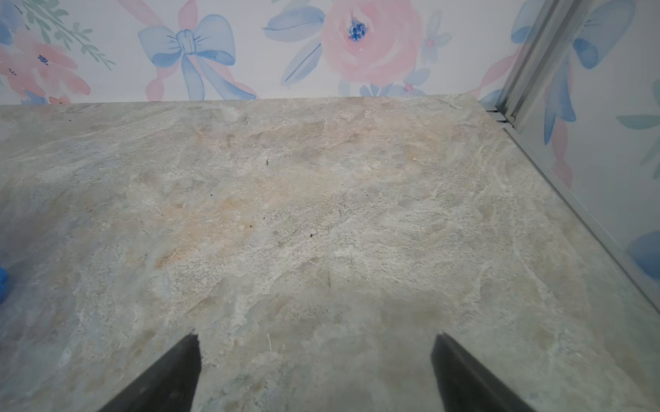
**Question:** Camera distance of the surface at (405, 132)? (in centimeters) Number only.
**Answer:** 33.5

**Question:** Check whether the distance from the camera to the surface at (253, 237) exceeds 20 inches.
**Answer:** nope

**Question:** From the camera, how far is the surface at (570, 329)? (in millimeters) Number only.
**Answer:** 177

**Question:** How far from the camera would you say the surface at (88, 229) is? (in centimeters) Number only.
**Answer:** 22.9

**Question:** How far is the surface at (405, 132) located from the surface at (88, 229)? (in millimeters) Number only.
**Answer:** 371

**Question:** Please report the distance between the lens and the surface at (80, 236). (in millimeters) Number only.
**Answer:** 224

